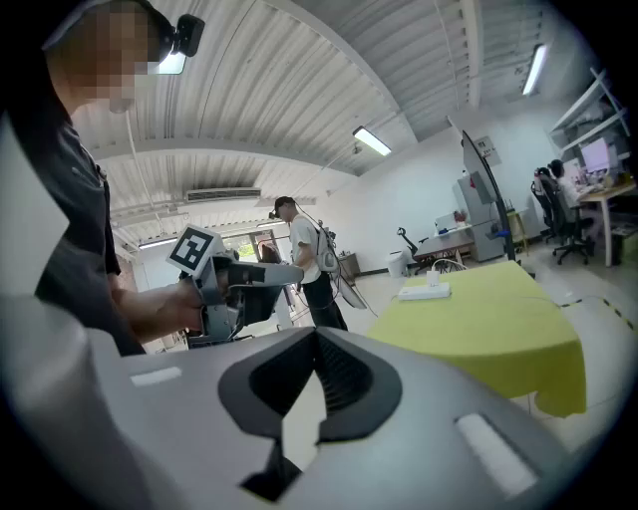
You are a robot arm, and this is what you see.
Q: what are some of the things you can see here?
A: there's a black gripper, a table with a yellow-green cloth, a few people, a black and white marker, desks, office chairs and ceiling lights.
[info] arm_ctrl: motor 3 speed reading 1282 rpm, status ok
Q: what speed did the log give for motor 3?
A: 1282 rpm
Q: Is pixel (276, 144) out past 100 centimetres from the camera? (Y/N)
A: Y
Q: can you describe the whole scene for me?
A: it's a wide fisheye view of a white-walled workspace with a ribbed, curved ceiling, seen from just behind a black gripper. someone on the left is holding a device with a square marker on it, and another person in a white top and cap stands further back. on the right there's a table with a yellow-green cloth, with desks and office chairs behind it.
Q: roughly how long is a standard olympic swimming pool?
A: 50 metres
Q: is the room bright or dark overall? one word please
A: bright
